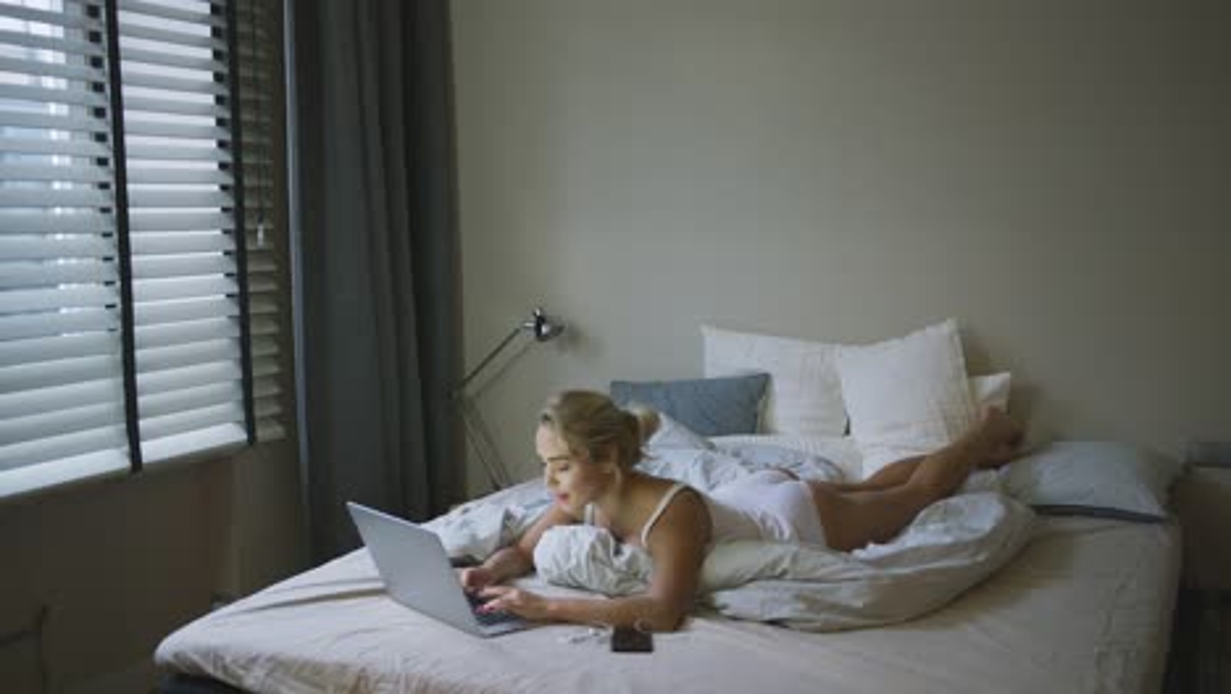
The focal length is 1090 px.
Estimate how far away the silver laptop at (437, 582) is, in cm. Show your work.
Edge pixels: (349, 502), (485, 636)
Real size ≈ 35.2 cm
Size in the image = sqrt((485 - 349)^2 + (636 - 502)^2) = 191 px
Distance from the camera = focal length * real size / size in the image = 1090 * 35.2 / 191 = 200.9 cm
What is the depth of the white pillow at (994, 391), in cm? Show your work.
Edge pixels: (970, 382), (1012, 382)
Real size ≈ 11.5 cm
Size in the image = 1012 - 970 = 42 px
Distance from the camera = focal length * real size / size in the image = 1090 * 11.5 / 42 = 298.5 cm
